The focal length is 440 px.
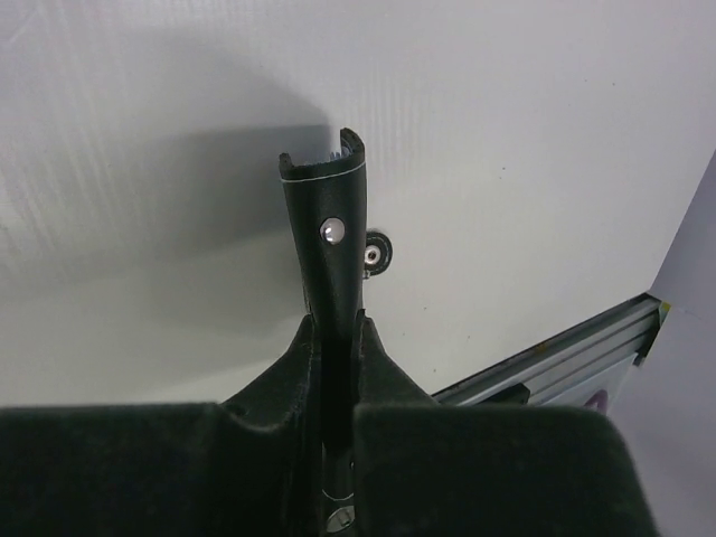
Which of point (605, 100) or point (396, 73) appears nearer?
point (396, 73)

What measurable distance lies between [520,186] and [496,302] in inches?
3.31

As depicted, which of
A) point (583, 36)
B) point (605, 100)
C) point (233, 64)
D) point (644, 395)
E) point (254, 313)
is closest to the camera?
point (233, 64)

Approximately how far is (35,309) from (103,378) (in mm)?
41

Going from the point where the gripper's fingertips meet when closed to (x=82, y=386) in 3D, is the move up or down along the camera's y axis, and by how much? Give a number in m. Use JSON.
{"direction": "down", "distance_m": 0.027}

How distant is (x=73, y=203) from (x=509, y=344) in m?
0.296

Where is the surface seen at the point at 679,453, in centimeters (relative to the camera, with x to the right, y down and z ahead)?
(35.8, 20.5, 48.7)

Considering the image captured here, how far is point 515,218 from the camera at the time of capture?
263 mm

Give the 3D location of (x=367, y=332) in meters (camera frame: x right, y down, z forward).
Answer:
(0.002, 0.018, 0.127)

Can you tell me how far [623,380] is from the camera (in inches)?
20.60

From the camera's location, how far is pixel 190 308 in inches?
7.16

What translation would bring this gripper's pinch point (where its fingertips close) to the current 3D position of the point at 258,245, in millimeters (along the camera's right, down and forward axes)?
(-37, -30, 35)

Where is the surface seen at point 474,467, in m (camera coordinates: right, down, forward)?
(0.008, 0.014, 0.031)

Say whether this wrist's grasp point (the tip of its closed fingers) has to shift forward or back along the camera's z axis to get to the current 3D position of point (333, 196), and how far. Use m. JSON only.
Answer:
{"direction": "back", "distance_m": 0.035}

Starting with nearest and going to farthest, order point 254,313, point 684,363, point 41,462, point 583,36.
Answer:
point 41,462 → point 254,313 → point 583,36 → point 684,363

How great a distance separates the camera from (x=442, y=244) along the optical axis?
0.242 m

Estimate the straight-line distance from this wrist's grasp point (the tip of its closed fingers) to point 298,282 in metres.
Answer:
0.061

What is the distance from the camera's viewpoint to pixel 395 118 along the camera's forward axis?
0.616 feet

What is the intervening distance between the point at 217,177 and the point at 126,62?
45 mm

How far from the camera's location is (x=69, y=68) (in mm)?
125

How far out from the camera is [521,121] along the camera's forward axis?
0.745 ft

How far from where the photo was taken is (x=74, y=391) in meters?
0.173

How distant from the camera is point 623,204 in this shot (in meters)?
0.322

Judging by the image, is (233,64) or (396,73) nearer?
(233,64)

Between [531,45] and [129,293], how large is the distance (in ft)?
0.685

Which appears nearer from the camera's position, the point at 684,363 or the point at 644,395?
the point at 684,363

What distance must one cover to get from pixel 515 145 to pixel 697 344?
1.217 feet
